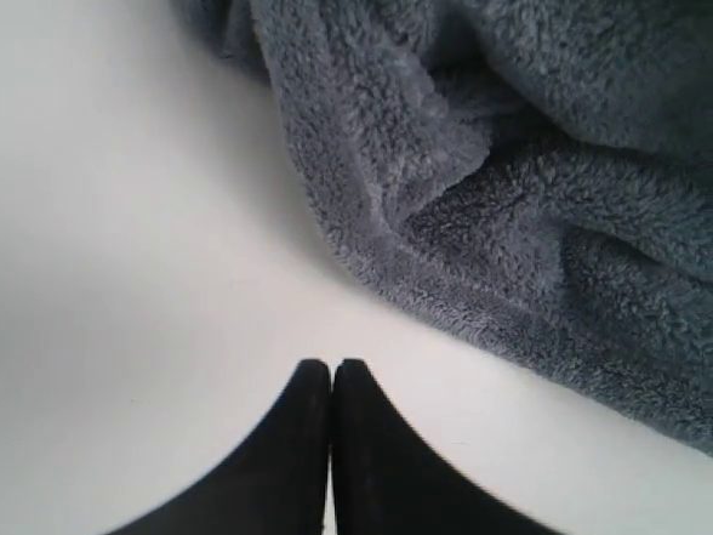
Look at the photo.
How far must I translate sideways so my jaws align with the towel located at 501,157?
=> right: 0.05 meters
Compute the distance along the gripper's forward axis from the finger tips to the towel located at 501,157.
=> 0.07 meters
